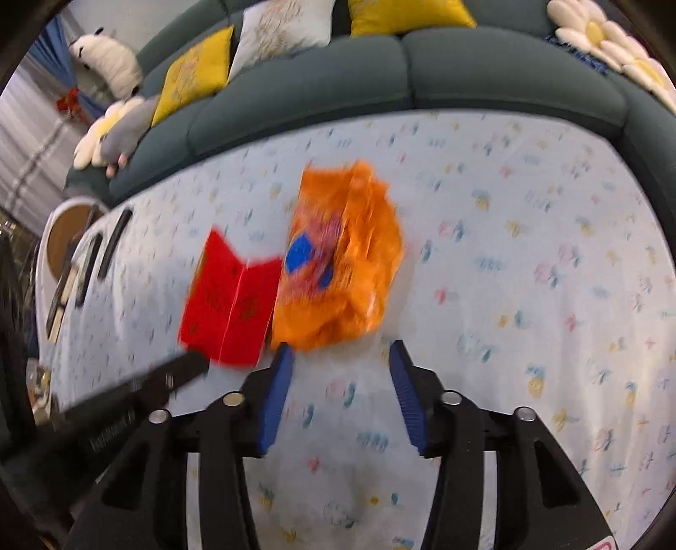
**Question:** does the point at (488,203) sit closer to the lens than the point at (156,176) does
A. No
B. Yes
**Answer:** B

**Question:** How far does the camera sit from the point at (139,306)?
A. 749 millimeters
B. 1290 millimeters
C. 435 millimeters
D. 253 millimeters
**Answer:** D

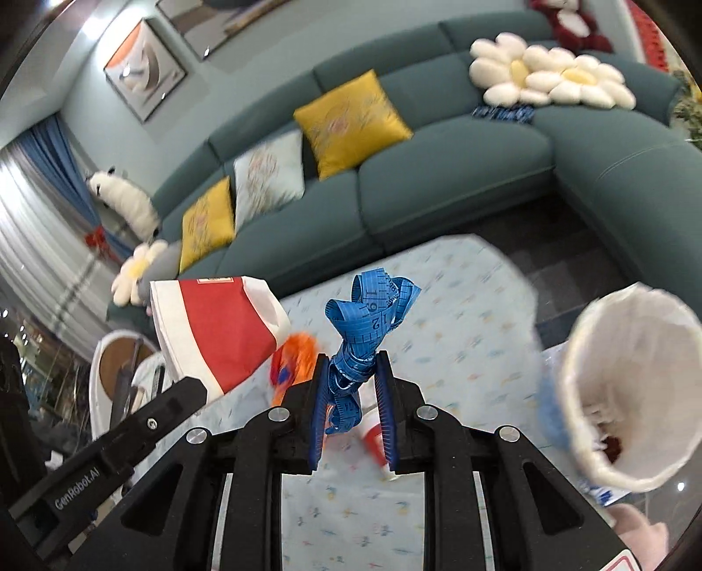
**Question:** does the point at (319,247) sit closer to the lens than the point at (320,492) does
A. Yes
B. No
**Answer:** B

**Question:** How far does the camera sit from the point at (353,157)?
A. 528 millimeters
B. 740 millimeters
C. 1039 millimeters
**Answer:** C

